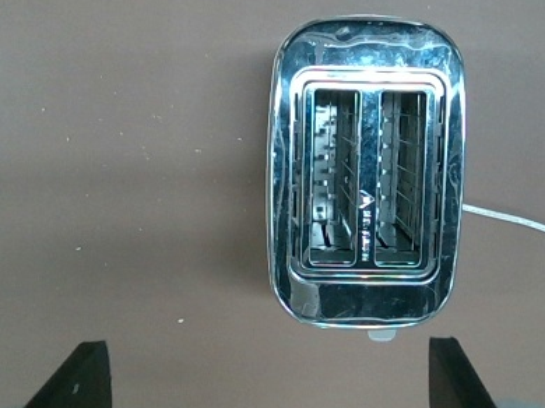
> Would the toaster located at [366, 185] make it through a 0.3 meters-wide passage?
Yes.
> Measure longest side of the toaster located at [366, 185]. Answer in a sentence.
In real life, the toaster located at [366, 185] is about 24.5 centimeters long.
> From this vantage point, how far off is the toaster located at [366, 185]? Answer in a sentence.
Measured from the camera, the toaster located at [366, 185] is 42.6 centimeters away.
